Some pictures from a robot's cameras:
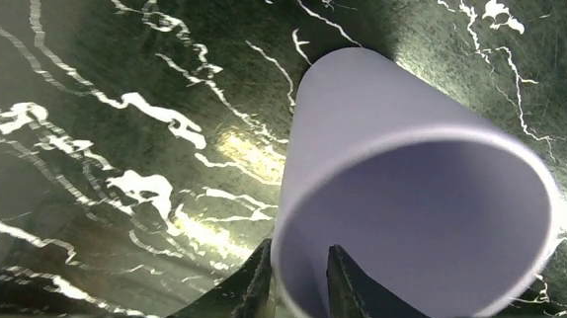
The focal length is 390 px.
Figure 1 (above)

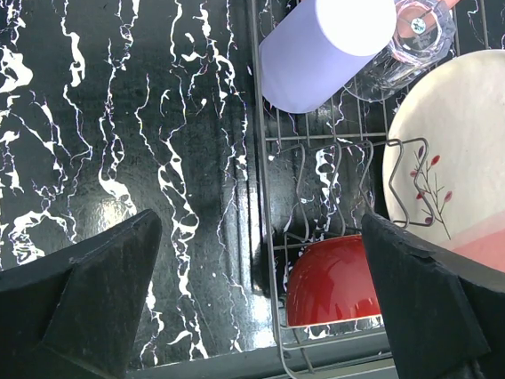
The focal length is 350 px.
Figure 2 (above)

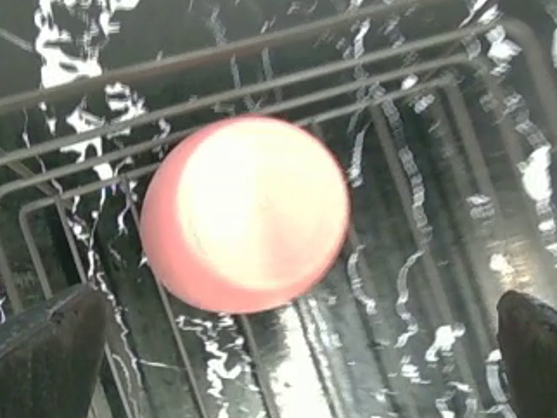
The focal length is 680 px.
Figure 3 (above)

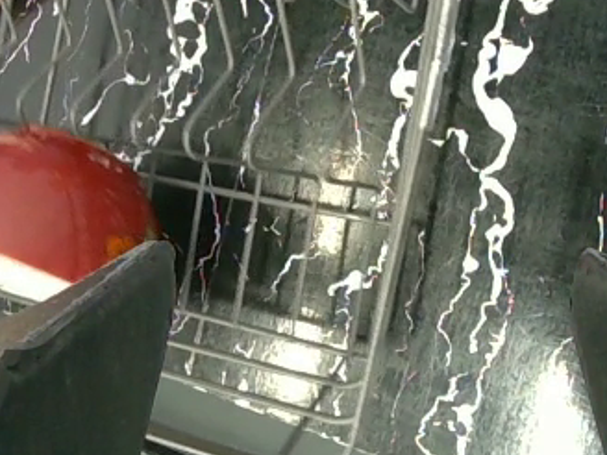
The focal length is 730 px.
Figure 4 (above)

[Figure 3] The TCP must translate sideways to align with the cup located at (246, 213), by 0.02 meters to the left.
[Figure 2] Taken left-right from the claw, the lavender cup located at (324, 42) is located 0.04 meters to the right.
